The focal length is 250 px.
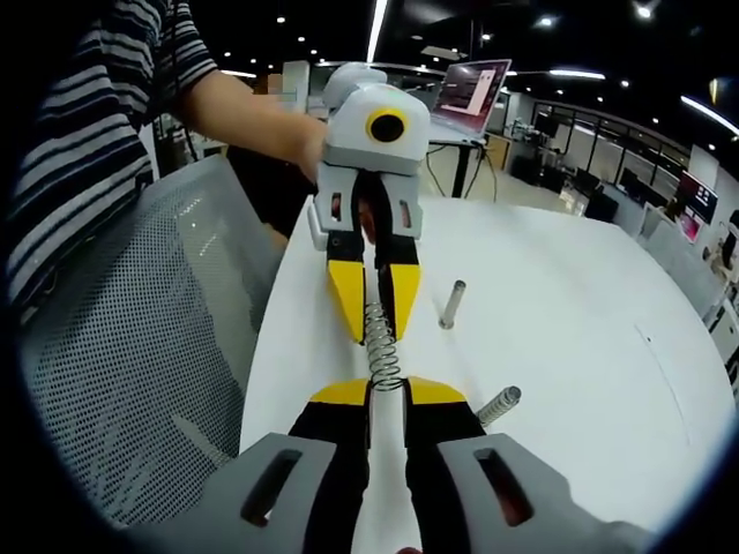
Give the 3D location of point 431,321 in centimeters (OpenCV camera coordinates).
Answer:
(5.7, 5.2, 25.8)

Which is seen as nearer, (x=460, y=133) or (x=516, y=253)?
(x=516, y=253)

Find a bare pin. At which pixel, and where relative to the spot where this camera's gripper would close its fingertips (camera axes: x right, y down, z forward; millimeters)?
(453, 302), offset (69, -33, 104)

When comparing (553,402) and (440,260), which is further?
(440,260)

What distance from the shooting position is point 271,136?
22.5cm

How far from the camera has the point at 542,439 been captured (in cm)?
14.4

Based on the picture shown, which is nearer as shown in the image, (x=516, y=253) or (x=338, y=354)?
(x=338, y=354)

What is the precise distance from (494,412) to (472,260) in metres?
0.253

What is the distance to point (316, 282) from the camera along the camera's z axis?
298 millimetres

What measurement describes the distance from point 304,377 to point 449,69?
949 millimetres

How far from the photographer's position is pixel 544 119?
10.589ft

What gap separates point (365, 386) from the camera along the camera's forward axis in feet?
0.332

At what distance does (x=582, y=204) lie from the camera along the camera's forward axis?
3097mm

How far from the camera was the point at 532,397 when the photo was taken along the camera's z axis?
180mm

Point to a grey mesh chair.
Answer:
(151, 347)

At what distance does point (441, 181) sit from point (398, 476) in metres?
3.156

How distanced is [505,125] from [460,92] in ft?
16.853

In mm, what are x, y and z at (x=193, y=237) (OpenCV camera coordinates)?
(-186, -36, 193)

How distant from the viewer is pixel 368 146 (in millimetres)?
154
